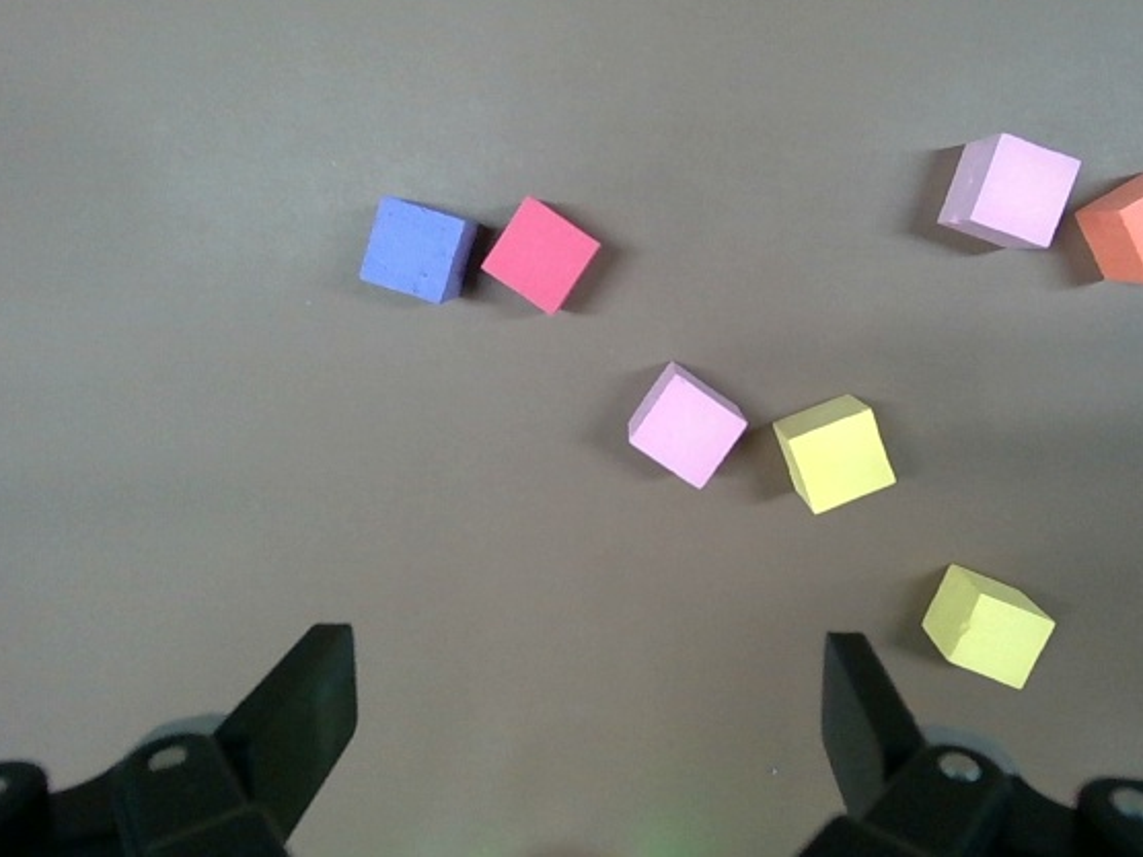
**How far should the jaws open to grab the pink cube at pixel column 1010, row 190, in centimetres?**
7.7

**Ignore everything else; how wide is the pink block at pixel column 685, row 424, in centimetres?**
6.9

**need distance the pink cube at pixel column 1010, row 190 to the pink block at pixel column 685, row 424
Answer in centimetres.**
27.4

